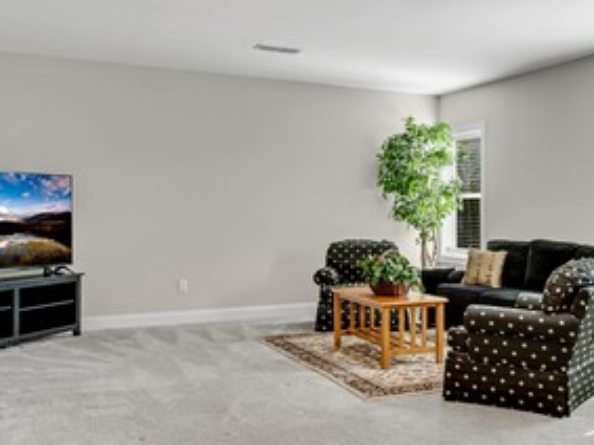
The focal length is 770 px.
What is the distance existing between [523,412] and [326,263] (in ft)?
13.0

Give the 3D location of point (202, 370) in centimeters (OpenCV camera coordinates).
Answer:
(-64, 104, 576)

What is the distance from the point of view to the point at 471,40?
6.11 meters

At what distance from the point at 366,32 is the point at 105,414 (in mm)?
3316

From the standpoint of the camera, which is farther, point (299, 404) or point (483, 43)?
point (483, 43)

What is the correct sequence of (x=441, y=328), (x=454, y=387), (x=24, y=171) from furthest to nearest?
(x=24, y=171), (x=441, y=328), (x=454, y=387)

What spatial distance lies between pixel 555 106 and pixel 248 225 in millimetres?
3385

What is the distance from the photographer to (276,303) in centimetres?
839

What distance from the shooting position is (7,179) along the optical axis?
23.0 feet

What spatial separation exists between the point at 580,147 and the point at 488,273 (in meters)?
1.42

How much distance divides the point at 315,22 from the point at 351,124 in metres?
2.92

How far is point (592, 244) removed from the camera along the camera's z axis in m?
6.48

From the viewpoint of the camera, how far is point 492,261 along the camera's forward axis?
6.89 meters

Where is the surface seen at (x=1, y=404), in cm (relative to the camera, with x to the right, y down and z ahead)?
(-170, 106, 501)

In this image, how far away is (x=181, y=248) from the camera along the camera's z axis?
804cm

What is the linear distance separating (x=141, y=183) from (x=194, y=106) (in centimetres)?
93

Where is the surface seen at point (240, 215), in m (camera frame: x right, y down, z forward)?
(-0.55, -0.09, 8.24)

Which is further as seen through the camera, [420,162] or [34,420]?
[420,162]

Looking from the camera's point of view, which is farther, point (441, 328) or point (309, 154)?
point (309, 154)

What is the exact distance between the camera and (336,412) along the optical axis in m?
4.48

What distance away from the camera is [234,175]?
8.21m

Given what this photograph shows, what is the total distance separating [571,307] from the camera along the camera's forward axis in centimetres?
417

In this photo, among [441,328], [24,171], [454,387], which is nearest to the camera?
[454,387]
